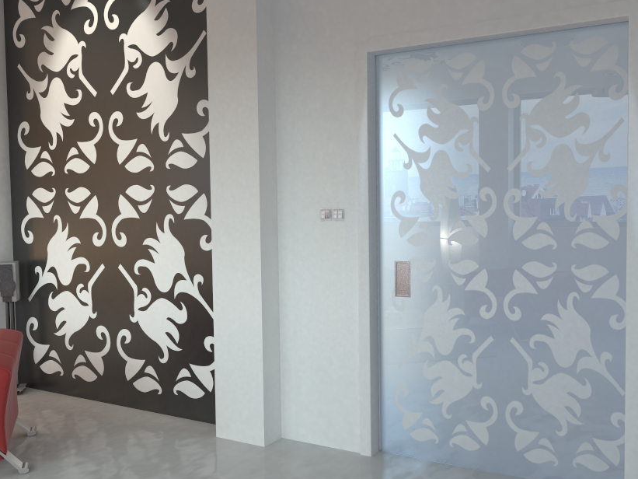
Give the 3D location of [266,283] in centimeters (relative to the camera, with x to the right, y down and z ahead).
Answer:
(-34, 28, 445)

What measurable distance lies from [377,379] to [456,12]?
7.32 ft

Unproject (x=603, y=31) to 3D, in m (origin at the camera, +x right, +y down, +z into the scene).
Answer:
(1.47, -1.07, 3.56)

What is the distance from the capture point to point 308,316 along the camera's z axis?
4.47m

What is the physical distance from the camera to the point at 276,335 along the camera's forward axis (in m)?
4.56

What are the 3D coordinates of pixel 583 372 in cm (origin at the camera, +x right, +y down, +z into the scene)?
(142, 71, 370)

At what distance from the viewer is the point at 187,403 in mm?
5054

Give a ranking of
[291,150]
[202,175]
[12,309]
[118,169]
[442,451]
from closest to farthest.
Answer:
[442,451] < [291,150] < [202,175] < [118,169] < [12,309]

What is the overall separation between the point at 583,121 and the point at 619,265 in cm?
77

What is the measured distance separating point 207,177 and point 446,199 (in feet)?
5.71

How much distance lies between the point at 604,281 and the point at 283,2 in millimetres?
2593

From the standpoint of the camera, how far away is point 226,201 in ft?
14.8

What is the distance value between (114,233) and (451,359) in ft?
9.17

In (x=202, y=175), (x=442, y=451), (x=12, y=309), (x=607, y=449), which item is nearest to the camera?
(x=607, y=449)

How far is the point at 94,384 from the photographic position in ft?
18.2

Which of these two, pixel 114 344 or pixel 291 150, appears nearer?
pixel 291 150

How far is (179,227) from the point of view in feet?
16.4

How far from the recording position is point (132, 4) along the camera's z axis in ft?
16.8

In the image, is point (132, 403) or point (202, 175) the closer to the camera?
point (202, 175)

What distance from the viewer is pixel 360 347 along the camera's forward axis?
4.26 m

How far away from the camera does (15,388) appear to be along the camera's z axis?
185 inches

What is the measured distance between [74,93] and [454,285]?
11.2 feet

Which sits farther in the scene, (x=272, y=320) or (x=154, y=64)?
(x=154, y=64)
